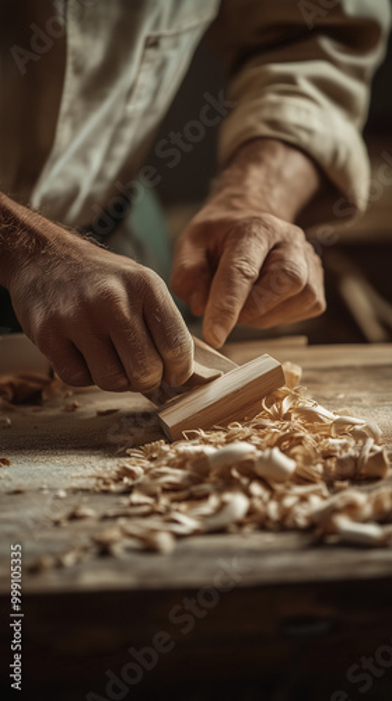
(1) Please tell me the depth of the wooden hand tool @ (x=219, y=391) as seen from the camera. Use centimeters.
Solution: 70.8 centimeters
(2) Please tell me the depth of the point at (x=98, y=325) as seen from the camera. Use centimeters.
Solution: 68.1 centimeters
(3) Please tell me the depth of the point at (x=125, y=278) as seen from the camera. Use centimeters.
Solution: 68.4 centimeters
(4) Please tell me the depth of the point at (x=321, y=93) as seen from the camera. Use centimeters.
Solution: 100.9 centimeters
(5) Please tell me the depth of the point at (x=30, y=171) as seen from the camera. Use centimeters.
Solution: 95.5 centimeters
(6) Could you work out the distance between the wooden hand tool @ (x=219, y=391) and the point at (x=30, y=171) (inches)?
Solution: 13.8 inches
